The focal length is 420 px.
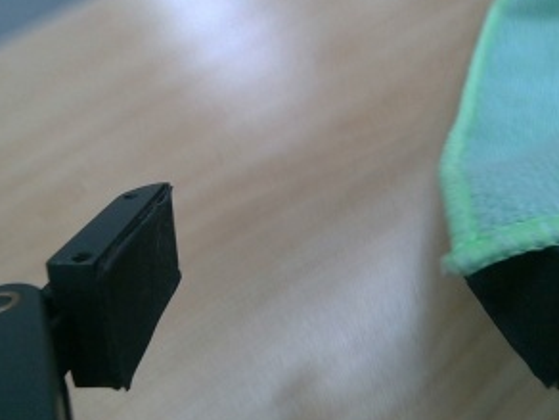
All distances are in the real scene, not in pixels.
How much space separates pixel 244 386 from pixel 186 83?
18.9 centimetres

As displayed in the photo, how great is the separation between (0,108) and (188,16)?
5.86 inches

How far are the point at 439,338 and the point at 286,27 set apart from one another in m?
0.216

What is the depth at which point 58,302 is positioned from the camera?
7.1 cm

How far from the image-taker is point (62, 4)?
1.424 metres

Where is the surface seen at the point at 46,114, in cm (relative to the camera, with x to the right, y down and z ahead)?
(-15.6, -6.4, 28.6)

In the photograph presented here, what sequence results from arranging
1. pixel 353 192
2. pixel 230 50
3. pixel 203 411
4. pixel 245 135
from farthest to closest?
1. pixel 230 50
2. pixel 245 135
3. pixel 353 192
4. pixel 203 411

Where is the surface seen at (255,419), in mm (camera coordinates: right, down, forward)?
(-9, 78, 153)

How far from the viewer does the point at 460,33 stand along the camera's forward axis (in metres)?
0.236

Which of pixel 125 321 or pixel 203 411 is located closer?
pixel 125 321

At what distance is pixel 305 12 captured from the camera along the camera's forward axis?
0.280m

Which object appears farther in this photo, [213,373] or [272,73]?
[272,73]

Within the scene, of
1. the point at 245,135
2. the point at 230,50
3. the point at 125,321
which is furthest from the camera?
the point at 230,50

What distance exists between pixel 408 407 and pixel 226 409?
67 millimetres

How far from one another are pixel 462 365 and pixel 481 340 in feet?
0.039

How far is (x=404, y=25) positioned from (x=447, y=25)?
0.024m

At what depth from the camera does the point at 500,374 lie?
14.2 cm

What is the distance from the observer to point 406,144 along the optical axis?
20.3 centimetres

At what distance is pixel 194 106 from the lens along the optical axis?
254mm

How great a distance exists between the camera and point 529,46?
219 mm

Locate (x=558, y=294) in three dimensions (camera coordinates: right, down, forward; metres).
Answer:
(0.054, 0.016, 0.077)

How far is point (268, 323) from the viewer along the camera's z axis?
17.1cm

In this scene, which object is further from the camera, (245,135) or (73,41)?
(73,41)
